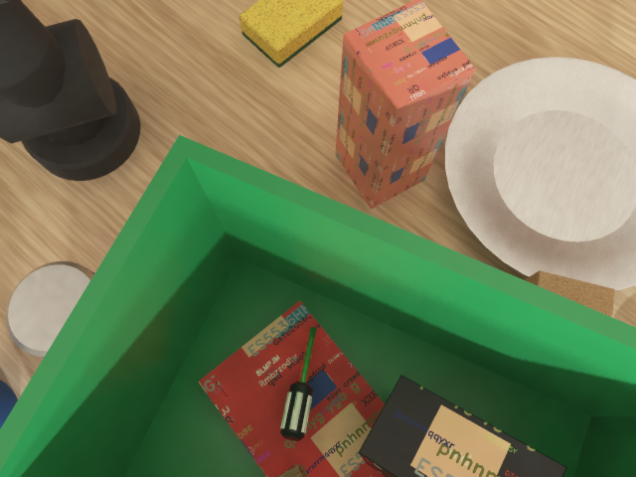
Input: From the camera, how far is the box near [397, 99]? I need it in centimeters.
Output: 36.2
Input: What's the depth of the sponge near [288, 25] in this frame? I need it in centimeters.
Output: 57.4
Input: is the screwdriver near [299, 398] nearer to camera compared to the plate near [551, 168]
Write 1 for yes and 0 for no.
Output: 1
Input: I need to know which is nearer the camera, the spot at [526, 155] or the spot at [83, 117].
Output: spot at [83, 117]
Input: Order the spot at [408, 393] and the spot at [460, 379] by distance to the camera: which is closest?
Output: spot at [408, 393]
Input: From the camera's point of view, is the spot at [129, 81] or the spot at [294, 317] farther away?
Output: spot at [129, 81]
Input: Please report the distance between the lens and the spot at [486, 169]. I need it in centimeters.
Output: 54.7
